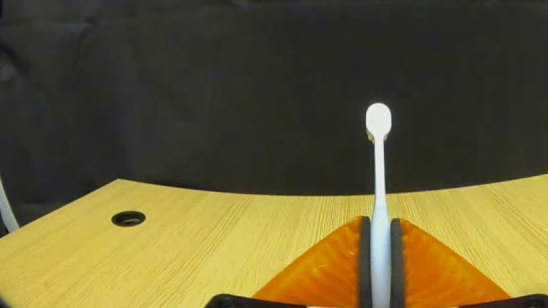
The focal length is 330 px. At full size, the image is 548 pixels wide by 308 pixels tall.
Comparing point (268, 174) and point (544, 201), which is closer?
point (544, 201)

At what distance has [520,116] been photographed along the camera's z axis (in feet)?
1.304

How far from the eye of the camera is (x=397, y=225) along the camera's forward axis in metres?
0.132

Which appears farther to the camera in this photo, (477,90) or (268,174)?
(268,174)

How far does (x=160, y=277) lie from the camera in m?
0.345

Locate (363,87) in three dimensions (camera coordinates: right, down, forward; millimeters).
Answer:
(125, -107, 444)

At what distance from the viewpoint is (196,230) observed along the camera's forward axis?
46.7 cm

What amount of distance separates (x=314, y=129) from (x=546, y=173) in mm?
417

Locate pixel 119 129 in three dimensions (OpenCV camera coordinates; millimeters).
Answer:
(-315, -36, 604)

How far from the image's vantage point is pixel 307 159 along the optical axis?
1.709 feet

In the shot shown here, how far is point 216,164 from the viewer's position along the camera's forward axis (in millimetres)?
572

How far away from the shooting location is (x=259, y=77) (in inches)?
18.90

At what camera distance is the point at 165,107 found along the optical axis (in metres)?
0.550

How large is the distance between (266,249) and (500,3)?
0.497 metres

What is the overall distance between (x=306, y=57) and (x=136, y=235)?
0.394m

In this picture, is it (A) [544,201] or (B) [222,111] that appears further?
(B) [222,111]

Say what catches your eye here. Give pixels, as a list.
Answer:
- white toothbrush (378, 156)

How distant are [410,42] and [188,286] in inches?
17.81
